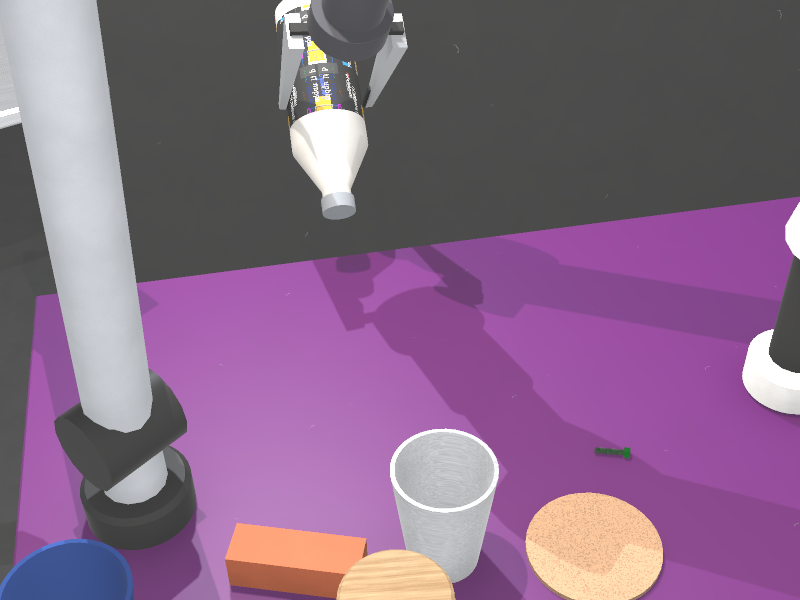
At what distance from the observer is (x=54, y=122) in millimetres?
578

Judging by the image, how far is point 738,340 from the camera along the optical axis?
0.976m

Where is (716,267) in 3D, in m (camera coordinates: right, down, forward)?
(0.294, -0.030, 1.052)

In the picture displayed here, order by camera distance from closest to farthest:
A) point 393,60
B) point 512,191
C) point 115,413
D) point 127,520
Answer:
point 115,413, point 127,520, point 393,60, point 512,191

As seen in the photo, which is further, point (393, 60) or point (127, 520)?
point (393, 60)

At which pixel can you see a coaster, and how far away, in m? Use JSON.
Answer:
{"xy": [594, 548], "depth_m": 0.809}

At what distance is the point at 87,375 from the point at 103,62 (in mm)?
223

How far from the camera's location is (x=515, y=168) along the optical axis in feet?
4.603

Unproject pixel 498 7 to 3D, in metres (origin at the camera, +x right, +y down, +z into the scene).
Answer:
(0.109, -0.325, 1.256)

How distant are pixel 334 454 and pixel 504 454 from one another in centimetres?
13.3

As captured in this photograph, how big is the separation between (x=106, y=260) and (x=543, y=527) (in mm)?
374

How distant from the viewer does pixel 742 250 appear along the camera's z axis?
3.512 ft

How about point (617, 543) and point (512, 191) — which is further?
point (512, 191)

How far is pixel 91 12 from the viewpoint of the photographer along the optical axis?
0.553m

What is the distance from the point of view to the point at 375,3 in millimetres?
857

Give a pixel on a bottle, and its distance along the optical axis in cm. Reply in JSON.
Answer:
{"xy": [325, 119], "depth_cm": 100.0}

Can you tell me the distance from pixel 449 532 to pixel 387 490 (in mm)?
123

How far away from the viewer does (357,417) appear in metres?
0.915

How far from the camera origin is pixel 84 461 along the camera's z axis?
77.5cm
